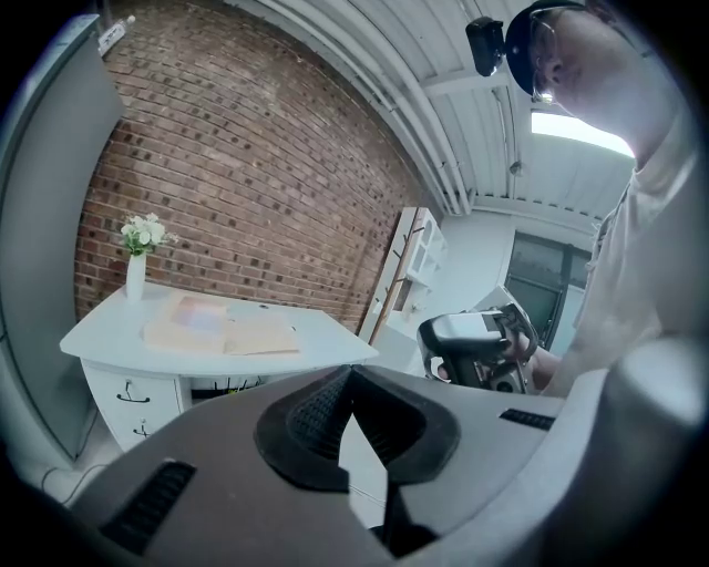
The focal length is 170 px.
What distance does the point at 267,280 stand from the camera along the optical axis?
0.973 m

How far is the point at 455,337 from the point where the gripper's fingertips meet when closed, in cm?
8.1

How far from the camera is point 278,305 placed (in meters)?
1.067

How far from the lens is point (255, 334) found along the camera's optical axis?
1.923 ft

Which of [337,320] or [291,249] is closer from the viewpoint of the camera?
[291,249]

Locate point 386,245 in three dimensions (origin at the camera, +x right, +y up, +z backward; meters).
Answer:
(0.352, 0.405, -1.681)

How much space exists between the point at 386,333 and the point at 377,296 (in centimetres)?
37.5

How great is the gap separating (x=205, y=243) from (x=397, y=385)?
101.1 centimetres

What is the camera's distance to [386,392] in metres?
0.075

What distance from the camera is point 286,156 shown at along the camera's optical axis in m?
0.813

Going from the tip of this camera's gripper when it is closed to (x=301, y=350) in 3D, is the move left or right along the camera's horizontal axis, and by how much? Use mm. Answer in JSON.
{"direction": "left", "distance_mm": 205}

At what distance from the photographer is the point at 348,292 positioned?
1496mm

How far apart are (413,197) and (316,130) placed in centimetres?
137.7

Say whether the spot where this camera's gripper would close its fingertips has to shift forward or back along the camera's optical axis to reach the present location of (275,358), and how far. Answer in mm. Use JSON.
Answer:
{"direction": "forward", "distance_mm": 397}

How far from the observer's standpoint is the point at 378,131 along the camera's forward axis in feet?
3.926

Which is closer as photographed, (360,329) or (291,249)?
(291,249)

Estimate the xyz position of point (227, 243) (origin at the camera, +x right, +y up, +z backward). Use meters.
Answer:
(-0.660, 0.221, -0.759)

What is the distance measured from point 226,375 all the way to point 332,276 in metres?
1.032

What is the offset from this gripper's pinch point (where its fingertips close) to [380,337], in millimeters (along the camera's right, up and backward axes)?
(257, -438, -1392)

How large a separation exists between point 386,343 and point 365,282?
0.605 meters

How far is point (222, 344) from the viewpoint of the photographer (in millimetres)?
443

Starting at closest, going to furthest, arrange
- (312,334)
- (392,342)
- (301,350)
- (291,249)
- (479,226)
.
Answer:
1. (301,350)
2. (312,334)
3. (291,249)
4. (392,342)
5. (479,226)

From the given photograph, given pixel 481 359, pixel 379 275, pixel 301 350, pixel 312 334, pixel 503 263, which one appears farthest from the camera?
pixel 503 263

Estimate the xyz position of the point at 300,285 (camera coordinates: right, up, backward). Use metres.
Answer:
(-0.359, -0.005, -1.147)

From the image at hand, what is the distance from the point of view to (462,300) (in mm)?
2115

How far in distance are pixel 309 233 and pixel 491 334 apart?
1111 mm

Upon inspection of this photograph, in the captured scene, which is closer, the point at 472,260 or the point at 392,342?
the point at 392,342
